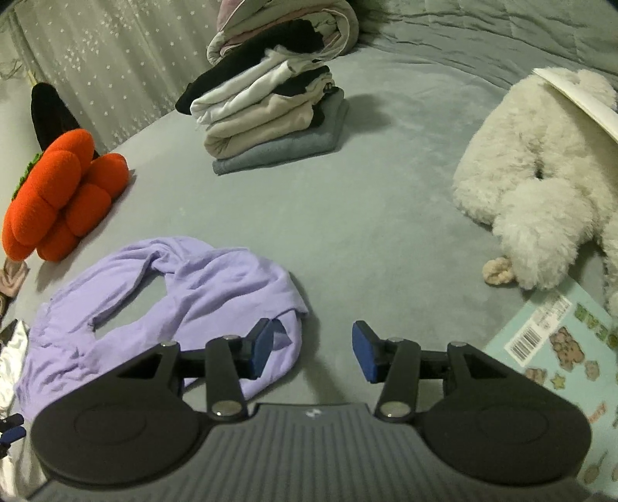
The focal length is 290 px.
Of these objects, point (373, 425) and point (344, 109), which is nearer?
point (373, 425)

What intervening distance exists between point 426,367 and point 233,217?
0.916ft

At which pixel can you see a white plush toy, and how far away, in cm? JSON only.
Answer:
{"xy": [541, 182], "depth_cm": 13.8}

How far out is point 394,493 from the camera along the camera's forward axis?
0.032 meters

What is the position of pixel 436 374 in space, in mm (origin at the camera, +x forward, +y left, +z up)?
(82, -41, -38)

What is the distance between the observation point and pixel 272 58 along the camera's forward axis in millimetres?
278

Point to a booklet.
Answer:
[556, 348]

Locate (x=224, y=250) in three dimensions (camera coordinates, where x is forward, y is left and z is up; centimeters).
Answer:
(26.1, 8.2, 0.6)

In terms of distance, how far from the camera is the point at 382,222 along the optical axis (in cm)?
23.2

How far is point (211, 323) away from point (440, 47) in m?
0.604

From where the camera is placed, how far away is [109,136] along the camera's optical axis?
6.127 feet

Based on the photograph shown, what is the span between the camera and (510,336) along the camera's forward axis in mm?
132

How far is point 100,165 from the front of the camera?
0.533 meters

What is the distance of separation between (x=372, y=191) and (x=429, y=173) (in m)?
0.059

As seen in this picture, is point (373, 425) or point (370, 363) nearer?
point (373, 425)

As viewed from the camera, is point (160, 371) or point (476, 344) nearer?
point (160, 371)

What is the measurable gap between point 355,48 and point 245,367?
96.2cm

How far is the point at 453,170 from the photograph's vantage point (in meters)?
0.243

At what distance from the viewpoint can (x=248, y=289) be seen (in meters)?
0.210
